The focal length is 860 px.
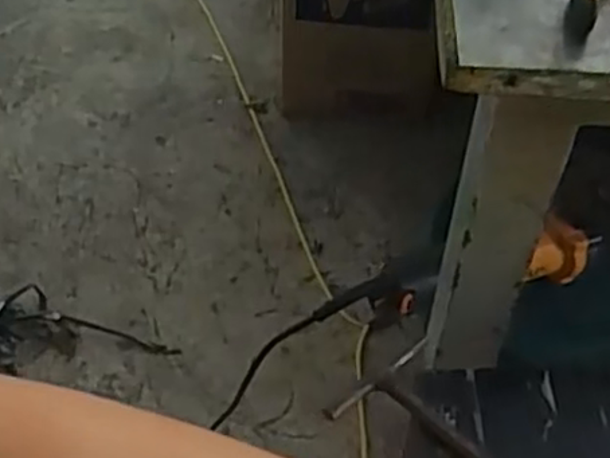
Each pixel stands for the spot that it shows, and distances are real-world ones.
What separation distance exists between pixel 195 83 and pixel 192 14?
229 millimetres

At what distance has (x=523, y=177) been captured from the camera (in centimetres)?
53.8

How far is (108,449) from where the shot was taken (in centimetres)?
29.9

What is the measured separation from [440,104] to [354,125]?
146 millimetres

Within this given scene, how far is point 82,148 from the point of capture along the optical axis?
1.44 metres

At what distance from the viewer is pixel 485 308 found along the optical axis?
0.65 metres

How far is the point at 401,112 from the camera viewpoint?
1.44 m

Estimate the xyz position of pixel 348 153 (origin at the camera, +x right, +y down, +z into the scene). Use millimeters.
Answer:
(72, -126, 1430)

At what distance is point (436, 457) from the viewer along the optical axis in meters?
0.48

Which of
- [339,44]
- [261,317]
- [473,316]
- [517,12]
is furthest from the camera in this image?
[339,44]

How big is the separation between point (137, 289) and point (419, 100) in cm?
55.5

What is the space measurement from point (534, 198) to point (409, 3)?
33.92 inches

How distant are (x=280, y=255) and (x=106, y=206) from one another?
297mm

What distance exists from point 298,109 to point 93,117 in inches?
14.26

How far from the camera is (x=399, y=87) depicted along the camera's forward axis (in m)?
1.42

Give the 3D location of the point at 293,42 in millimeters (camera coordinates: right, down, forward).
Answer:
(-19, -306, 1397)

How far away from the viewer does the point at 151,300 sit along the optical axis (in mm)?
1270

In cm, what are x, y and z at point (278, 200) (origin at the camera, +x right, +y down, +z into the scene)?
(-4.3, -4.6, 138.9)

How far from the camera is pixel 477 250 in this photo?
1.966ft

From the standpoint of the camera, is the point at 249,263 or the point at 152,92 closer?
the point at 249,263

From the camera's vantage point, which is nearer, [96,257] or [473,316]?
[473,316]

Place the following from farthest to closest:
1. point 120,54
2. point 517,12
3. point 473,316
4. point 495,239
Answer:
point 120,54, point 473,316, point 495,239, point 517,12

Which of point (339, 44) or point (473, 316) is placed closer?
point (473, 316)
